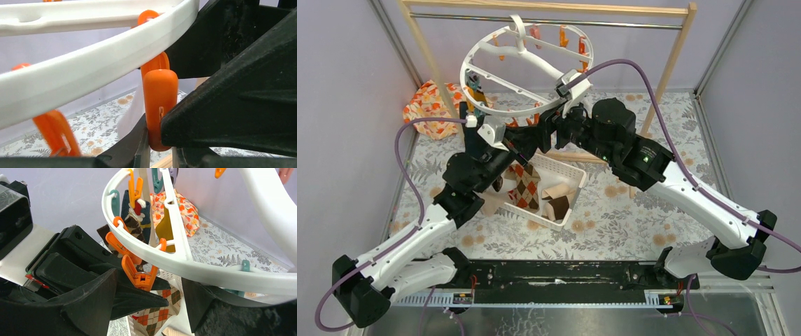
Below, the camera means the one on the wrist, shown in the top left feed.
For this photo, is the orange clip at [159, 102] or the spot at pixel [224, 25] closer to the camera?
the orange clip at [159, 102]

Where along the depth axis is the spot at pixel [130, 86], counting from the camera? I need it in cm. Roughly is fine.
90 cm

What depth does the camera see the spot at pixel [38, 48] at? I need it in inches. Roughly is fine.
23 in

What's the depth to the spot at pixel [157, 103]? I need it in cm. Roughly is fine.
10 cm

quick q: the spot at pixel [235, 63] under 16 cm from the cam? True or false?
true

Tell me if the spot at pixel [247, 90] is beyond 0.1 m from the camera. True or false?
false

